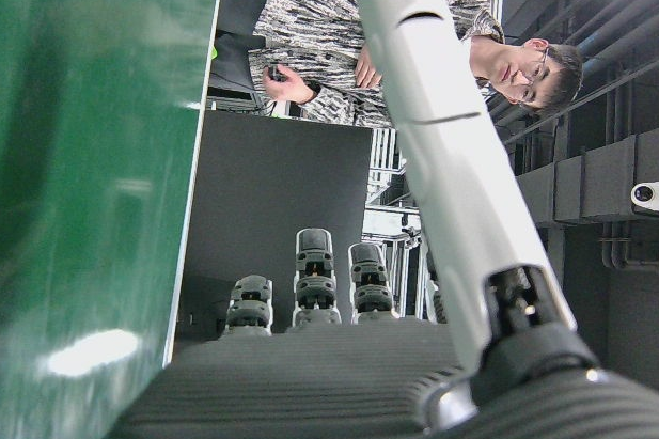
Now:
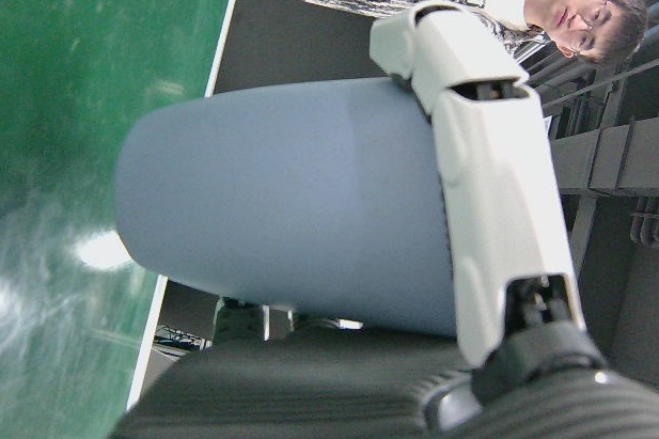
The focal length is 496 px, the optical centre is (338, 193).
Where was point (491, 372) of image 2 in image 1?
on the gripper
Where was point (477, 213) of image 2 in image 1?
moved
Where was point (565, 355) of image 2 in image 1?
on the gripper
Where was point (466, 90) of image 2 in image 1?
moved
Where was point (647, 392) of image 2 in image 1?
on the gripper
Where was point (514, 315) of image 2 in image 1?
on the gripper
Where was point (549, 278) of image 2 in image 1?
on the gripper
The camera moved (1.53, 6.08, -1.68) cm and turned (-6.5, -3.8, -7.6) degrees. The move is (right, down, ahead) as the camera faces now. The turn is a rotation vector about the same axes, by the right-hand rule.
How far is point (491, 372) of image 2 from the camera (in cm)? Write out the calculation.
In image 1: it moves with the camera, so can't triangulate
Depth: about 7.1 cm
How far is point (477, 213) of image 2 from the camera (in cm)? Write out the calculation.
In image 1: it moved, so can't triangulate
Depth: about 7.4 cm
